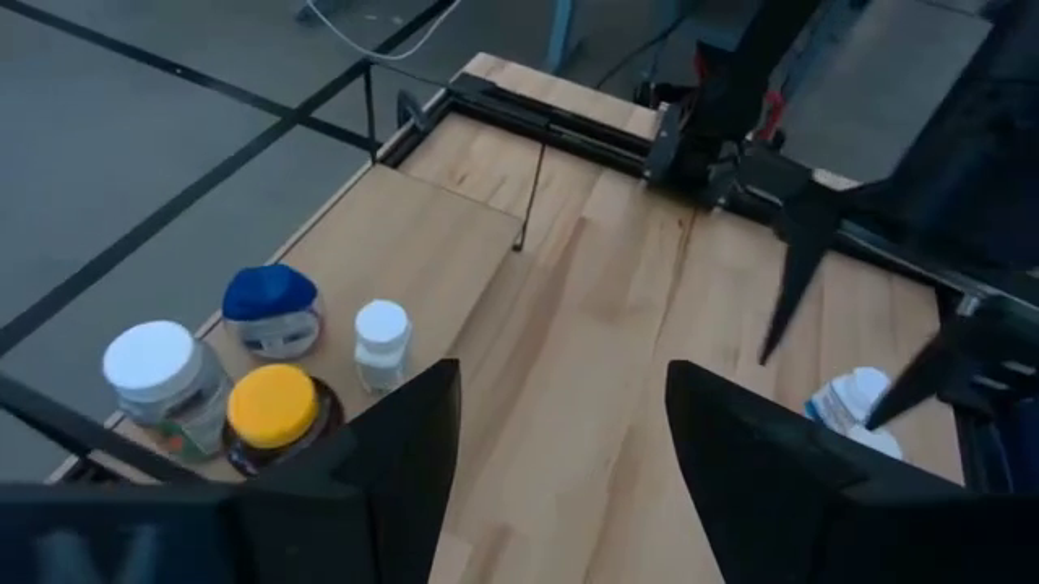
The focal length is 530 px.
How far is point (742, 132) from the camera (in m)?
0.658
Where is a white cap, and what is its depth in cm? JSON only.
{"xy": [153, 356], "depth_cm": 32.5}
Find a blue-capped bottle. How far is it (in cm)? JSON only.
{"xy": [271, 299], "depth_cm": 39.7}
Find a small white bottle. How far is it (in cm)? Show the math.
Position in the image: (380, 323)
Edges: (356, 345), (408, 348)
Apparent size = √((408 − 356)² + (348 − 345)²) = 52 px
Actual size ≈ 3.9 cm
Depth = focal length × actual size ÷ apparent size = 530 × 3.9 ÷ 52 = 39.8 cm
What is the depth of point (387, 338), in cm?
39.5
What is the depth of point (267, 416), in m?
0.293
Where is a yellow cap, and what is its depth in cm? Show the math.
Position in the image: (271, 403)
Edges: (244, 376), (302, 434)
Apparent size = √((302 − 244)² + (434 − 376)²) = 82 px
Actual size ≈ 4.8 cm
Depth = focal length × actual size ÷ apparent size = 530 × 4.8 ÷ 82 = 31.0 cm
